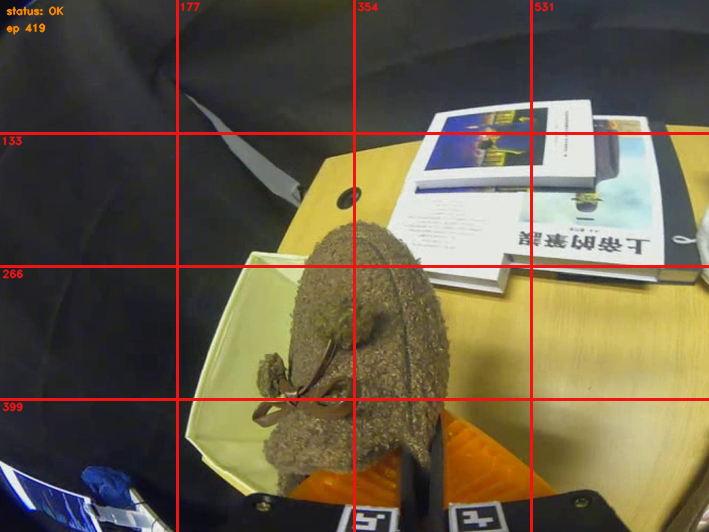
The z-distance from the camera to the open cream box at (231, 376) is 39.2 cm.
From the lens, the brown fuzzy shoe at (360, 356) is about 12.3 cm away.
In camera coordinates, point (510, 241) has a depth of 34.1 cm.
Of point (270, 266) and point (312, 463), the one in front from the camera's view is point (312, 463).
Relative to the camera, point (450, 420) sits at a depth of 11.7 cm.
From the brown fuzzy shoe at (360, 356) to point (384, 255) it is 4.7 cm.
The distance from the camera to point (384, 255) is 14.1 cm.
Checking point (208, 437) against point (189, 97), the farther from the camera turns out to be point (189, 97).
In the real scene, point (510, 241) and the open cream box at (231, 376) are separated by 36.9 cm, point to point.
